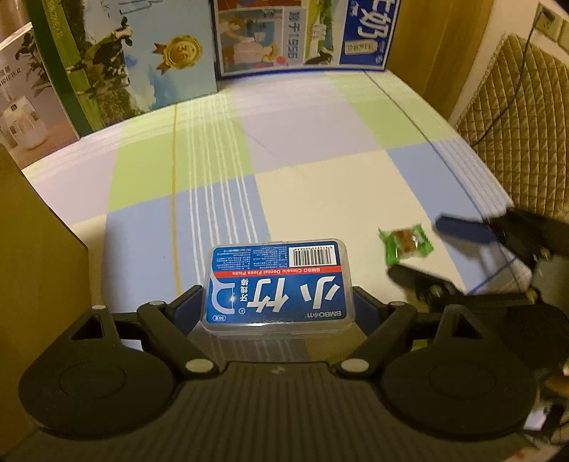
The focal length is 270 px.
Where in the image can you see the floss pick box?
(277, 284)

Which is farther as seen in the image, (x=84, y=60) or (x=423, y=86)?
(x=423, y=86)

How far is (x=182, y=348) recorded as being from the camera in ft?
0.220

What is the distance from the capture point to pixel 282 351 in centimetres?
16.1

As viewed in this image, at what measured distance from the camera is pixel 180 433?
0.120 ft

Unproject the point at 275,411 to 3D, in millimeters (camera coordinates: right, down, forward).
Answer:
(-1, 39, 46)

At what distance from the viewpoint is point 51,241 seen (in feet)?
0.439

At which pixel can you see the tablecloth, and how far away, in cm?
[320,171], 24.5 cm

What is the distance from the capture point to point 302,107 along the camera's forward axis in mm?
301

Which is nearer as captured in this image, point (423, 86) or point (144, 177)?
point (144, 177)

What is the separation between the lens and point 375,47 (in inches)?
13.15

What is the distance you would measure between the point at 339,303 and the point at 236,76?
34.2 centimetres

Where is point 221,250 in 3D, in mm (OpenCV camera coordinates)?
(-31, 13, 145)

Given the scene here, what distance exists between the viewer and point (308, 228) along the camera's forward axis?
21.1 centimetres

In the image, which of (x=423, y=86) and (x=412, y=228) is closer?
(x=412, y=228)

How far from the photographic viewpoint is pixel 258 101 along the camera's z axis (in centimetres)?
30.6

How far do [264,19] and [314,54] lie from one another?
9.6 centimetres
